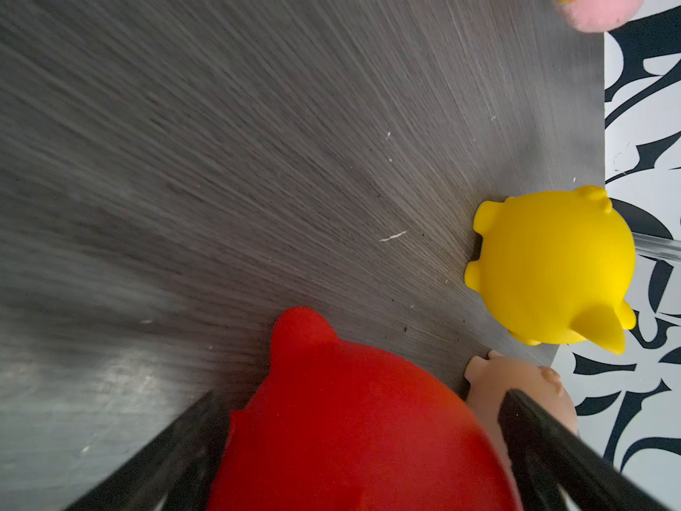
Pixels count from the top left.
### Distance from camera: which is greater, the spot at pixel (187, 360) or the spot at pixel (427, 144)? Use a full sentence.
Between the spot at pixel (427, 144) and the spot at pixel (187, 360), the one that lies farther from the camera is the spot at pixel (427, 144).

### How far do you reckon the spot at pixel (357, 299) is from the spot at pixel (544, 396)? Use a full sentence.
The vector from the spot at pixel (357, 299) to the spot at pixel (544, 396) has a length of 225 millimetres.

### From the camera's viewpoint, is the spot at pixel (357, 299) closer in than the spot at pixel (510, 237)? (Y/N)
Y

### Range to the spot at pixel (464, 97)? Use a full sentence.
From where the picture was taken, the spot at pixel (464, 97) is about 181 millimetres away.

### What's the camera's distance to the spot at pixel (544, 396)? Use a full sentence.
The estimated depth of the spot at pixel (544, 396) from the camera is 260 millimetres.

### How much distance separates the camera from the spot at pixel (284, 259)? Use a full sentence.
The camera is separated from the spot at pixel (284, 259) by 133 millimetres.

